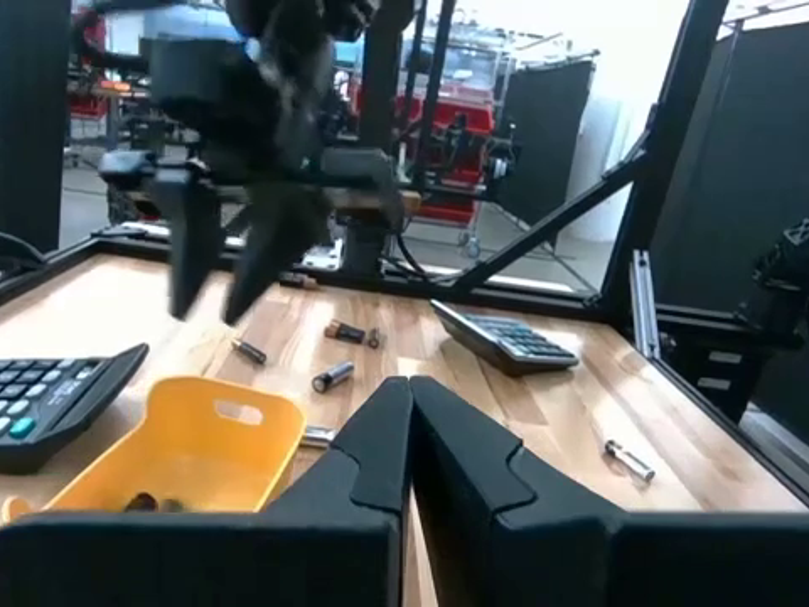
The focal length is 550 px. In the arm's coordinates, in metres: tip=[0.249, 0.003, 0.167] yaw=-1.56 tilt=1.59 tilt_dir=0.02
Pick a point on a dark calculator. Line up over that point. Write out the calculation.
Dark calculator: at (10, 407)
Spot straight below the gripper: below the picture
Error right in the picture ≈ -0.226 m
Error up in the picture ≈ 0.215 m
Picture right, in the arm's axes = (cos(yaw), sin(yaw)) = (cos(-1.56), sin(-1.56)) = (0.011, -1.000)
Picture up, in the arm's axes = (-sin(yaw), cos(yaw)) = (1.000, 0.011)
Move = error right × picture right + error up × picture up = -0.226 × (0.011, -1.000) + 0.215 × (1.000, 0.011) = (0.213, 0.228) m
Target = tip + move = (0.249, 0.003) + (0.213, 0.228) = (0.462, 0.231) m
Length of the move = √(0.213² + 0.228²) = 0.312 m
Lined up to begin with (within 0.02 m)? 0.312 ≥ 0.02, so no
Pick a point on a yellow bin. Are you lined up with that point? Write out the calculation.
Yellow bin: at (204, 454)
Spot straight below the gripper: below the picture
Error right in the picture ≈ -0.098 m
Error up in the picture ≈ 0.215 m
Picture right, in the arm's axes = (cos(yaw), sin(yaw)) = (cos(-1.56), sin(-1.56)) = (0.011, -1.000)
Picture up, in the arm's axes = (-sin(yaw), cos(yaw)) = (1.000, 0.011)
Move = error right × picture right + error up × picture up = -0.098 × (0.011, -1.000) + 0.215 × (1.000, 0.011) = (0.214, 0.100) m
Target = tip + move = (0.249, 0.003) + (0.214, 0.100) = (0.463, 0.103) m
Length of the move = √(0.214² + 0.100²) = 0.236 m
Lined up (within 0.02 m)? 0.236 ≥ 0.02, so no
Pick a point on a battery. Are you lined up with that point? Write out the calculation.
Battery: at (339, 371)
Spot straight below the gripper: below the picture
Error right in the picture ≈ -0.014 m
Error up in the picture ≈ 0.362 m
Picture right, in the arm's axes = (cos(yaw), sin(yaw)) = (cos(-1.56), sin(-1.56)) = (0.011, -1.000)
Picture up, in the arm's axes = (-sin(yaw), cos(yaw)) = (1.000, 0.011)
Move = error right × picture right + error up × picture up = -0.014 × (0.011, -1.000) + 0.362 × (1.000, 0.011) = (0.362, 0.018) m
Target = tip + move = (0.249, 0.003) + (0.362, 0.018) = (0.611, 0.021) m
Length of the move = √(0.362² + 0.018²) = 0.362 m
Lined up (within 0.02 m)? 0.362 ≥ 0.02, so no
